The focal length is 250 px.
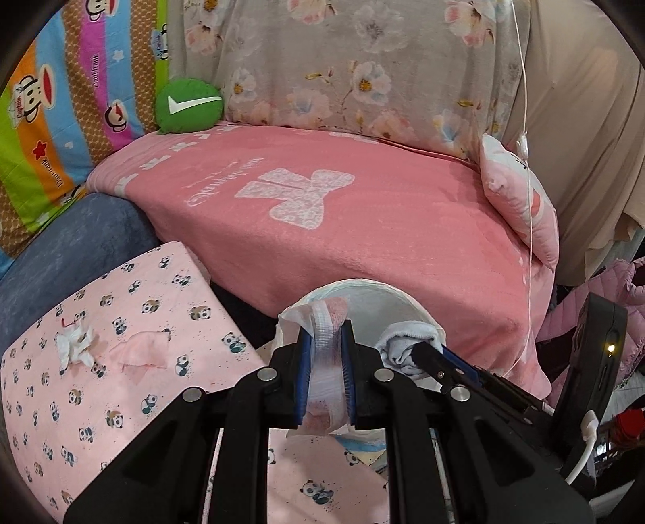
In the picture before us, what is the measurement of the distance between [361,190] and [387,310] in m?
0.299

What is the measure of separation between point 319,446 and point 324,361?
187 mm

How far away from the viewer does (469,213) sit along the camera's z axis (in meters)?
0.554

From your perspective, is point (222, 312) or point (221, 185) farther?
point (221, 185)

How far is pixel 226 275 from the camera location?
56.1 centimetres

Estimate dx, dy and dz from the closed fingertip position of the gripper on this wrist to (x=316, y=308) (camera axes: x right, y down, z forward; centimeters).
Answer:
(-0.7, -1.0, 0.7)

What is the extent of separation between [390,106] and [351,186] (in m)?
0.462

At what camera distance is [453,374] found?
0.131 meters

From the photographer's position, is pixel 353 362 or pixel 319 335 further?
pixel 319 335

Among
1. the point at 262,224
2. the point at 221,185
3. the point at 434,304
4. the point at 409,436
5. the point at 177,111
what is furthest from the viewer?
the point at 177,111

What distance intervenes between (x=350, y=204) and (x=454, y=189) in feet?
1.171

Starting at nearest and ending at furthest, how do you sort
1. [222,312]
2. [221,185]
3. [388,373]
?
1. [388,373]
2. [222,312]
3. [221,185]

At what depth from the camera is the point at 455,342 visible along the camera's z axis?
1.429ft

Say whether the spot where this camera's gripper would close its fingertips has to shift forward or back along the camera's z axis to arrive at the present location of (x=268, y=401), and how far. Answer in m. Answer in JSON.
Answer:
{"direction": "back", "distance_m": 0.061}

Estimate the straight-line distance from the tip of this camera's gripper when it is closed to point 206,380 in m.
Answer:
0.243

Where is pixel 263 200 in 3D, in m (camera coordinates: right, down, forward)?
(-0.134, -0.132, 0.494)

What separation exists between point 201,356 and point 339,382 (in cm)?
25.4

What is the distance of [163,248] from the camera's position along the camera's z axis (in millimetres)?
439

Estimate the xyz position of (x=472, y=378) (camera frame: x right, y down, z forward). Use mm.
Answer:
(106, 84, 146)

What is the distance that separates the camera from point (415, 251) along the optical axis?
43.9 cm

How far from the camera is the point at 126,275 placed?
36.9cm

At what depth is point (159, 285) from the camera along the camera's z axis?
36.7 centimetres

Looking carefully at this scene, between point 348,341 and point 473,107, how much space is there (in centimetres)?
94.0

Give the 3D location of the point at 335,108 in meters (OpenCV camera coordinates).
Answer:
(0.028, -0.612, 0.840)

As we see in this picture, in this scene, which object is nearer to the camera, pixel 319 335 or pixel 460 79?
pixel 319 335

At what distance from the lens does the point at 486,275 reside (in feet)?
1.360

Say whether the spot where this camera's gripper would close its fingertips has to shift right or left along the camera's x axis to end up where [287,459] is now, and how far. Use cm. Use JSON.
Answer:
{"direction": "left", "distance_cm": 4.7}
